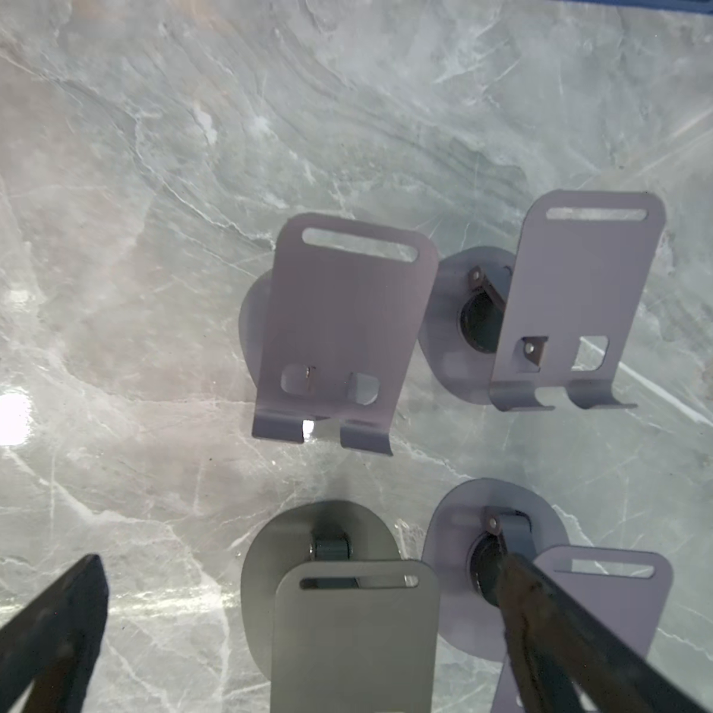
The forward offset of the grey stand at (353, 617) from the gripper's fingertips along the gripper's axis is 24 mm.
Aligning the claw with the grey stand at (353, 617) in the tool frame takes 17 mm right and 53 mm down.
